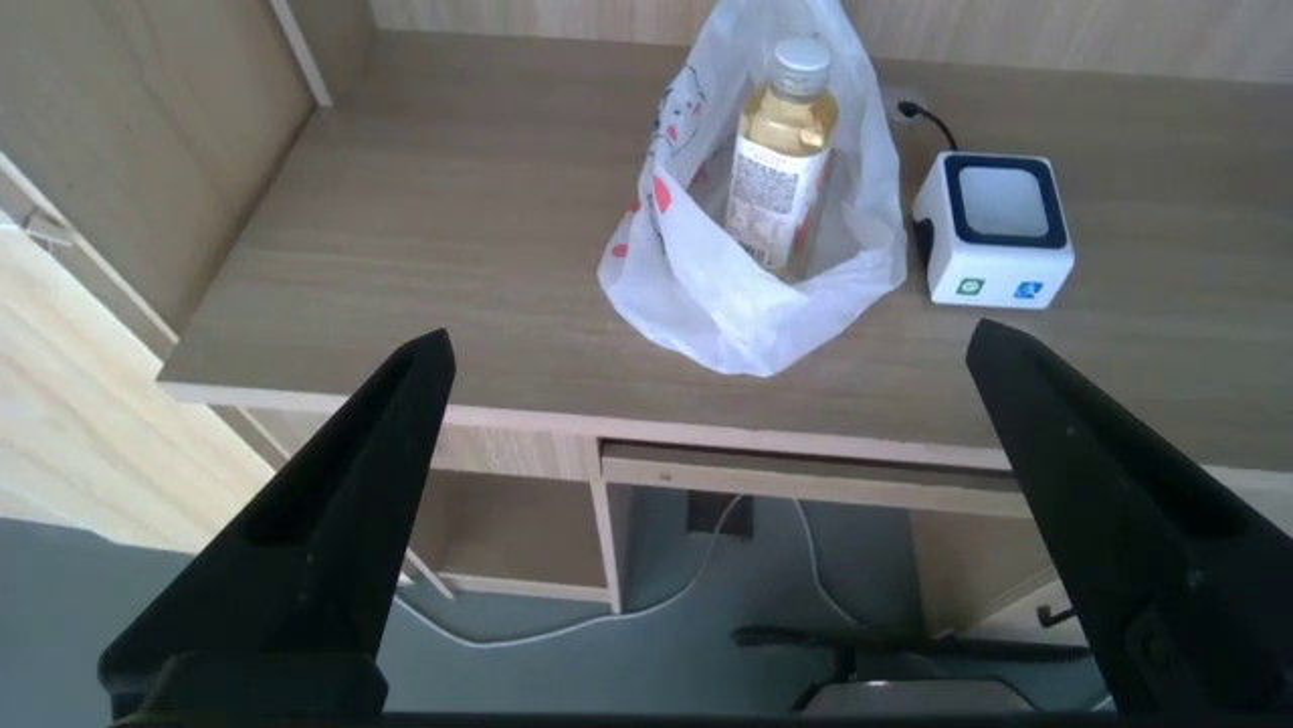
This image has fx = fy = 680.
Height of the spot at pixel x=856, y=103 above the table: 7.3 cm.
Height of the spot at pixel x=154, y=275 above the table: 2.1 cm.
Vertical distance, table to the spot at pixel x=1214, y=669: 31.5 cm.
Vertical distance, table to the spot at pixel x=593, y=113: 0.0 cm.
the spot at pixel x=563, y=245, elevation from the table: 0.0 cm.
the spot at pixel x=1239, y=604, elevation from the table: 32.1 cm.
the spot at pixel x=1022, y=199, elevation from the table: 5.7 cm.
